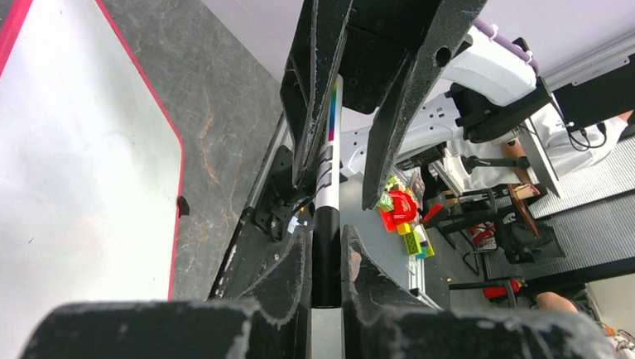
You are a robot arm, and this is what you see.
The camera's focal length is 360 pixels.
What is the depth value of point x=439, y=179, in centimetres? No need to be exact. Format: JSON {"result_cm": 154}
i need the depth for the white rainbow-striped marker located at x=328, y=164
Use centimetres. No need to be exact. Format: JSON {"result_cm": 16}
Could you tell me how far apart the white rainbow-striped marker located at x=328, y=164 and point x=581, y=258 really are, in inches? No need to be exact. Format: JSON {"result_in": 183}
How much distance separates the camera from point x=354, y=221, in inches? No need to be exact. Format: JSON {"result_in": 33}
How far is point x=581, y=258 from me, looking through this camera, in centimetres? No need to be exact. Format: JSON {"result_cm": 372}
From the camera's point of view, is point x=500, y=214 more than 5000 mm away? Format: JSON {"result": false}
